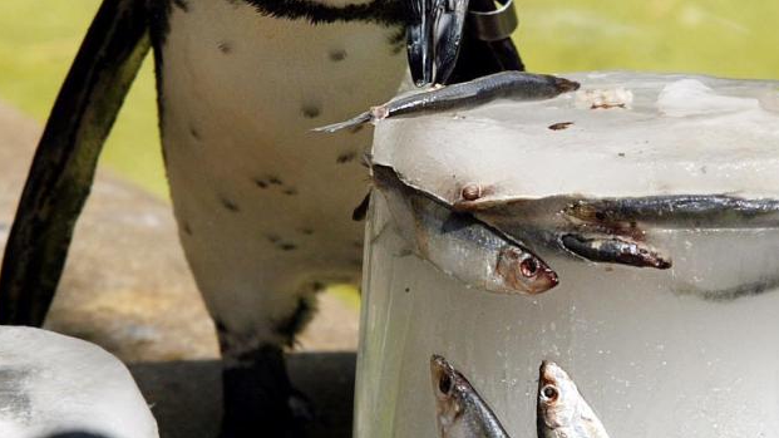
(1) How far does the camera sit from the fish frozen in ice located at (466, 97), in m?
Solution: Its depth is about 1.319 m.
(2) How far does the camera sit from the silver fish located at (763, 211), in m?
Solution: Its depth is about 1.220 m.
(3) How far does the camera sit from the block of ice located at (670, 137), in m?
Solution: Its depth is about 1.270 m.
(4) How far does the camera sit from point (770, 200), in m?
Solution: Its depth is about 1.221 m.
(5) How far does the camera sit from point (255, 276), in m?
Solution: Its depth is about 1.683 m.
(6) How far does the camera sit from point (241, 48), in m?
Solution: Its depth is about 1.556 m.
